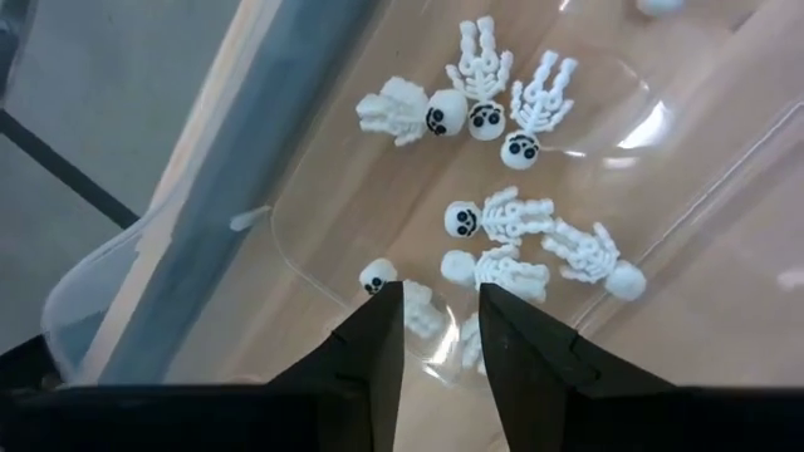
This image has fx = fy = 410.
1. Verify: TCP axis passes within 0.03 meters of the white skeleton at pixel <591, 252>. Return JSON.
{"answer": false}
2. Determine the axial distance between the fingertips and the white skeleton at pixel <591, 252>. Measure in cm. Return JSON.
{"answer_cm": 2.6}
